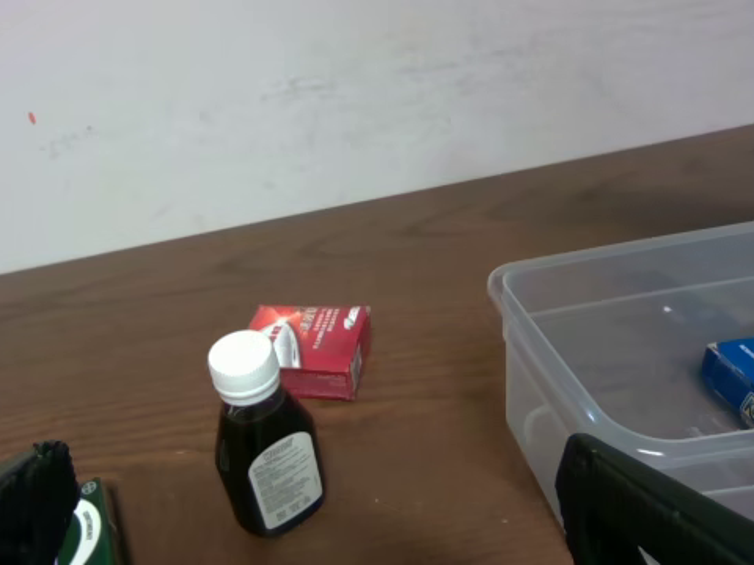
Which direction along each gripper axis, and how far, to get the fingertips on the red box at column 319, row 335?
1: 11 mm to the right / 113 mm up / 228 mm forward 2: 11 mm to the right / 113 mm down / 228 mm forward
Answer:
2: 11 mm to the right / 113 mm down / 228 mm forward
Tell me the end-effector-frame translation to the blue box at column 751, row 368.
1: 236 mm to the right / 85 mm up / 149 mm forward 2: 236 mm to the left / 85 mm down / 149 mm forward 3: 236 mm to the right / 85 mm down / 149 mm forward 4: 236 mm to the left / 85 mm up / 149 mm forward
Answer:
3: 236 mm to the right / 85 mm down / 149 mm forward
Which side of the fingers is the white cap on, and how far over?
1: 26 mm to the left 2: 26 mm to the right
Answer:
1: 26 mm to the left
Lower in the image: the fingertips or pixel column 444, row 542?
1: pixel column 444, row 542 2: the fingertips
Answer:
1: pixel column 444, row 542
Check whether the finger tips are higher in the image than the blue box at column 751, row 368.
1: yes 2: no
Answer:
2: no
